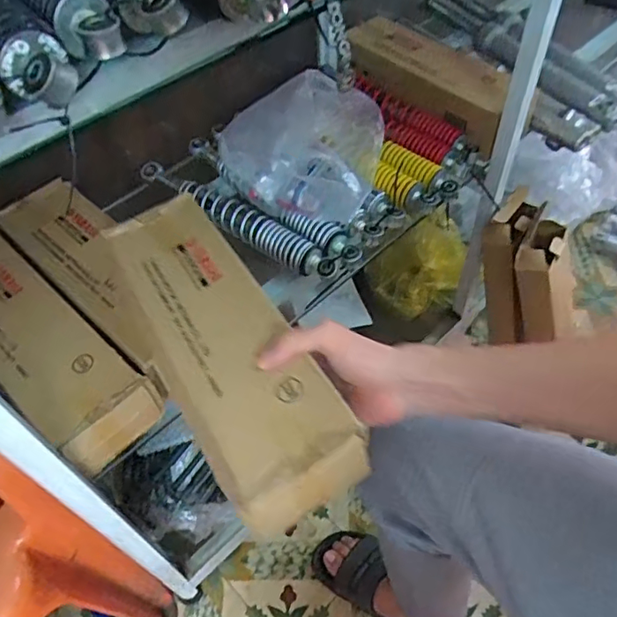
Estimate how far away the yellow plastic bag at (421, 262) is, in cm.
113.7
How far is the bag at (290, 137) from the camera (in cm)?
74.3
